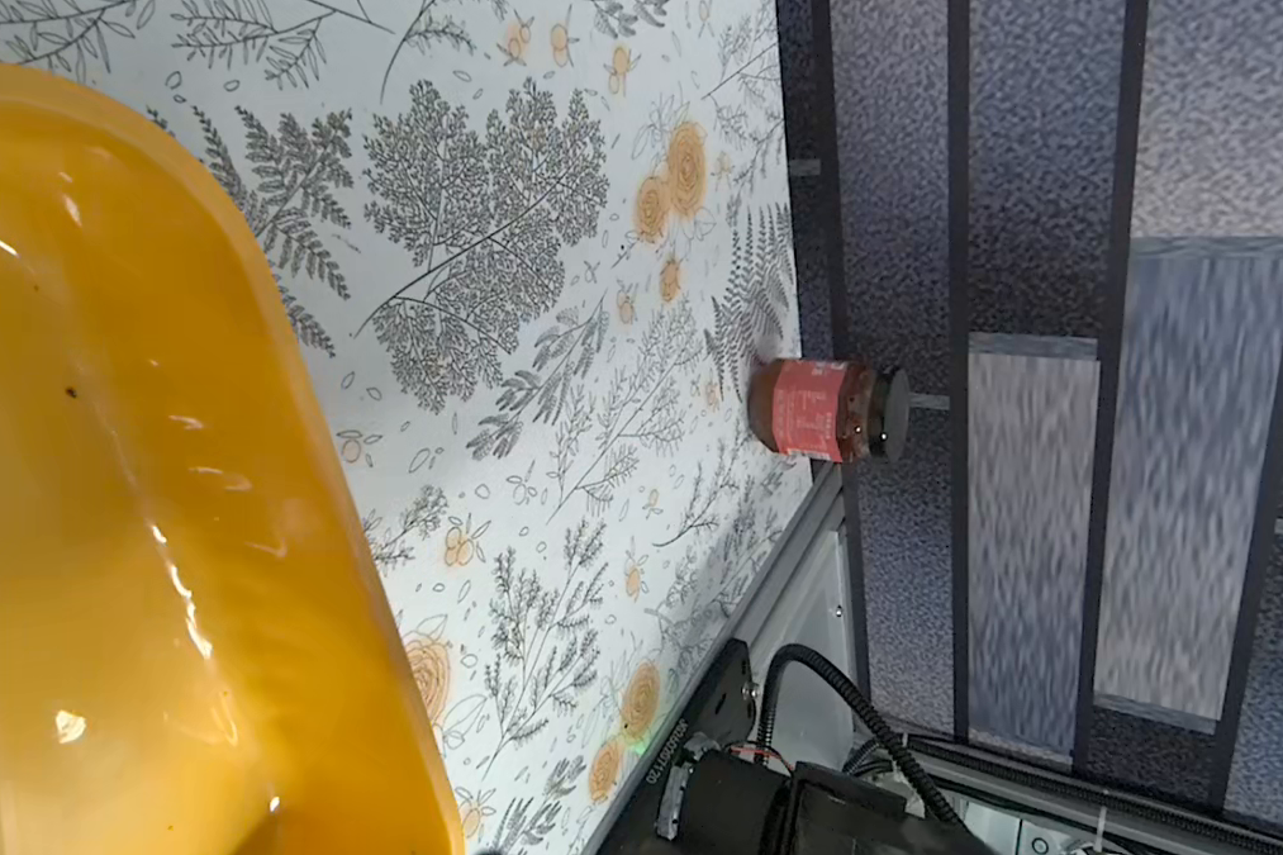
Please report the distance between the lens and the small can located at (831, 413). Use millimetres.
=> Depth: 498 millimetres.
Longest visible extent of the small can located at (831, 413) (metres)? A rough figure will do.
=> I make the small can located at (831, 413) about 0.09 metres.
